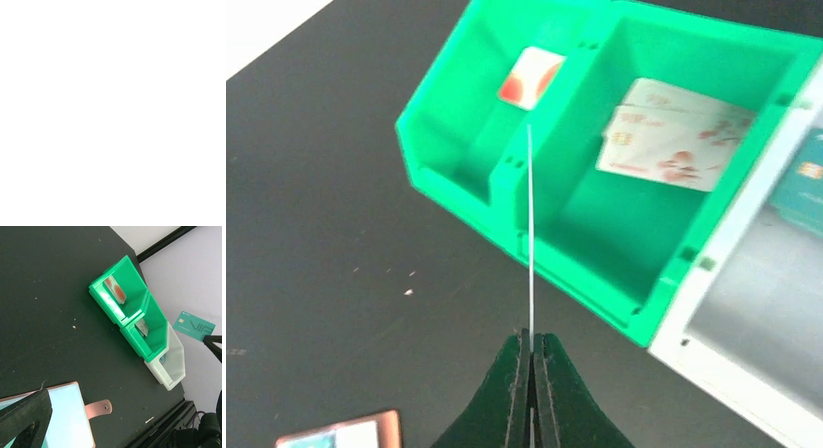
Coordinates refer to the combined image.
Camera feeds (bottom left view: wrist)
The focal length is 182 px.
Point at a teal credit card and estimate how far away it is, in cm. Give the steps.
Pixel: (194, 326)
Edge pixels: (177, 319), (210, 334)
Size in the image = √((210 − 177)² + (334 − 319)²) = 36 px
True size ≈ 8.3 cm
Depth = focal length × true size / size in the image = 182 × 8.3 / 36 = 42.0 cm
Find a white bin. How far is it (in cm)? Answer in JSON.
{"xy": [172, 365], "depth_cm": 59.3}
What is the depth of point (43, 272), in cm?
32.1
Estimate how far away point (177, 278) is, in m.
0.83
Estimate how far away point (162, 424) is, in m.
0.48
